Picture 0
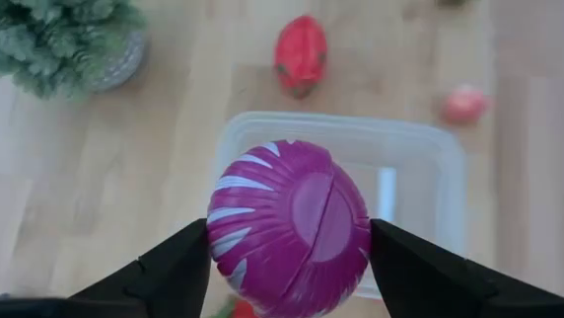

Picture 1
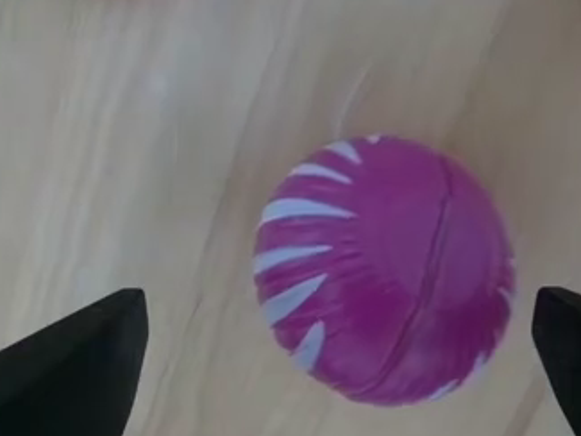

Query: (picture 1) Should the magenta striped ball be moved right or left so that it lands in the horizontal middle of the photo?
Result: left
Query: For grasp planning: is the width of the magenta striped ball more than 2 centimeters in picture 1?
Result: yes
